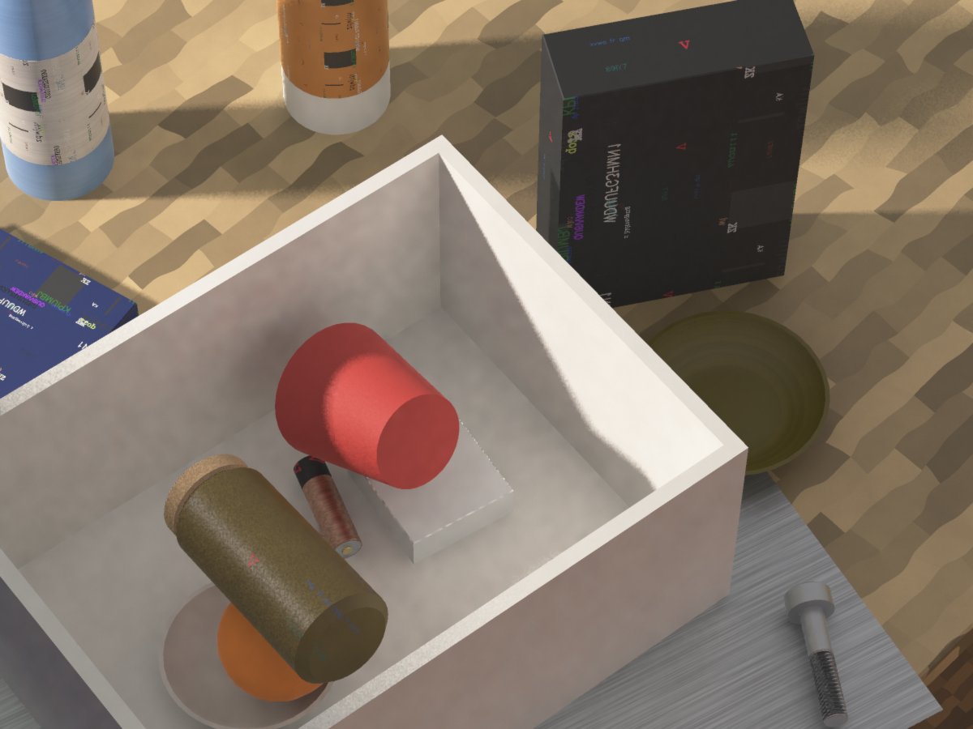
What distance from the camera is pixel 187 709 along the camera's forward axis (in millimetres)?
1973

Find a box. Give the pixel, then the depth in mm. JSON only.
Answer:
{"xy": [673, 147], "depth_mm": 2048}

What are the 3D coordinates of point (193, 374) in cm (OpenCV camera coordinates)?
(-18.5, 0.6, 203.1)

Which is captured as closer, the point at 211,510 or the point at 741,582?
the point at 211,510

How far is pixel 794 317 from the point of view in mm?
2176

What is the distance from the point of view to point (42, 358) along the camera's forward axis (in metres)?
2.121

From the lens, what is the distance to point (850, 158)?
225.5 centimetres

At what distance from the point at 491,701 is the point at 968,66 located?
0.657m

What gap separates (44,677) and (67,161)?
43.6 centimetres

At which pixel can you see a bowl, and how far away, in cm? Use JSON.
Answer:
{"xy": [751, 381], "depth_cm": 214.0}

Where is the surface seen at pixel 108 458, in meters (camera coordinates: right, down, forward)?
(-0.239, 0.060, 2.034)

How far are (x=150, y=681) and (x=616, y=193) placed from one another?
0.431m

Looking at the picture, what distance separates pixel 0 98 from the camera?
215.7cm

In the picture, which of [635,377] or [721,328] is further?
[721,328]

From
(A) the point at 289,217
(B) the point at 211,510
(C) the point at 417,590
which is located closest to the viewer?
(B) the point at 211,510

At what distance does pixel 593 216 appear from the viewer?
2.089 meters

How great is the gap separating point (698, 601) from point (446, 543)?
167 millimetres

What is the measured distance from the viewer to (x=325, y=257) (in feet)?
6.682

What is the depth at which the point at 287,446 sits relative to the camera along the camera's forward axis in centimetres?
211.0
